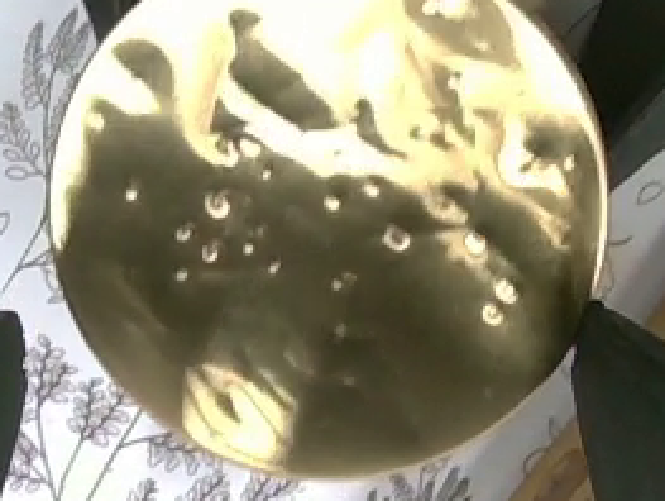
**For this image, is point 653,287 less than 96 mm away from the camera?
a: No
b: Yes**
a: No

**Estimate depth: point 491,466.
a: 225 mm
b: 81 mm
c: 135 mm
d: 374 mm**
a: 225 mm

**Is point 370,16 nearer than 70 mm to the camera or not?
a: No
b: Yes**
a: No

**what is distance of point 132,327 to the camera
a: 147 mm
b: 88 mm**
a: 147 mm

